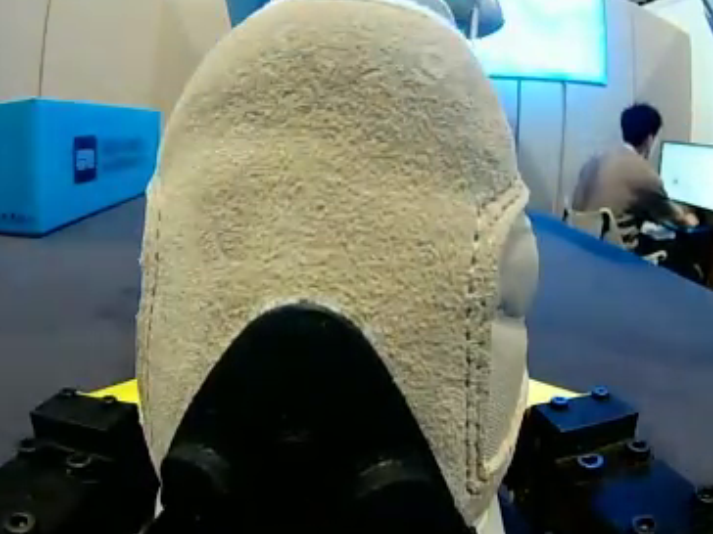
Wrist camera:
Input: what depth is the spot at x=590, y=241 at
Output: It's about 18 in away.
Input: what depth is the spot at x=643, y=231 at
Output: It's about 67 in away.
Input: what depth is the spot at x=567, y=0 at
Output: It's about 54 in away.
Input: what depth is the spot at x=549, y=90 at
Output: It's about 68 in away.
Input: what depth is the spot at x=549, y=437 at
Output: It's about 3 in away.
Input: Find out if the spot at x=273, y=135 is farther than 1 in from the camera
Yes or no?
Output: yes
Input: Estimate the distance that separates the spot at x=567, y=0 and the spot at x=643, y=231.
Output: Just about 46 in.
